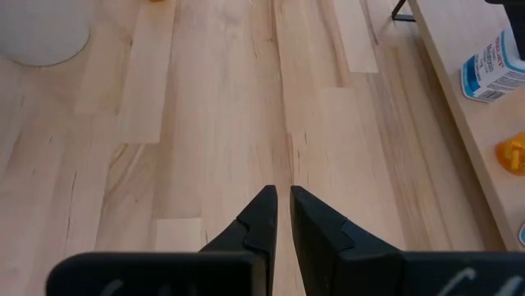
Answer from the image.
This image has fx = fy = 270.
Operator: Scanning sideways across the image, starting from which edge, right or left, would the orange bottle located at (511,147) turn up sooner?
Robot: Right
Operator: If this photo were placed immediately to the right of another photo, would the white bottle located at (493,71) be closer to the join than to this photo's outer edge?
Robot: No
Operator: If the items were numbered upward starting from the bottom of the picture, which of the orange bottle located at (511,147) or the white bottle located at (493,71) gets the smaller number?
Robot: The orange bottle
